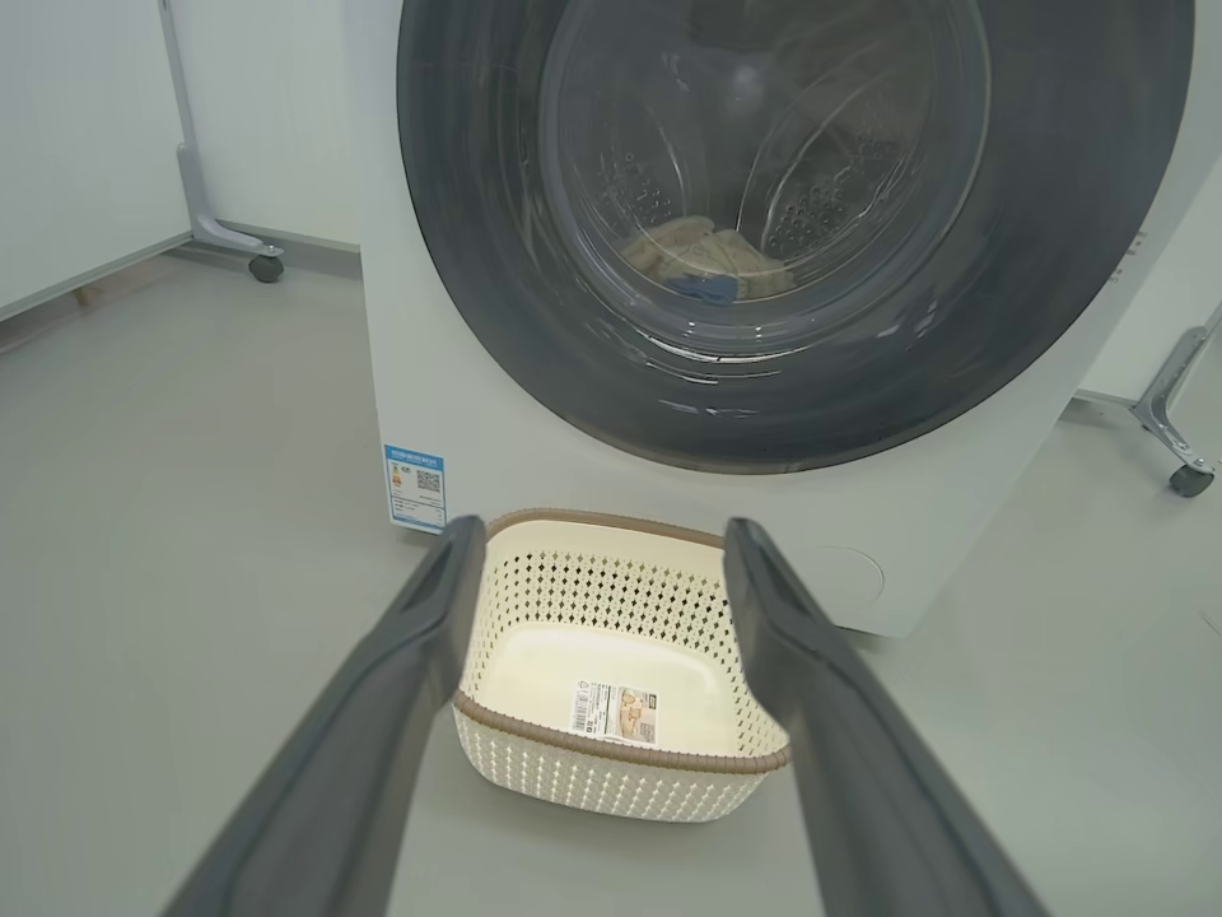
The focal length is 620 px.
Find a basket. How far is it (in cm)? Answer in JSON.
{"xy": [598, 746], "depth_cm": 40.1}
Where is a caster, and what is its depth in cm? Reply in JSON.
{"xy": [265, 265], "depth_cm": 126.8}
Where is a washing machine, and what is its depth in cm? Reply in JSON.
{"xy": [763, 227], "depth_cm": 47.3}
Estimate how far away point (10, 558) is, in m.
0.63
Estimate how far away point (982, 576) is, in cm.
77.4
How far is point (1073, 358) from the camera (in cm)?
44.2
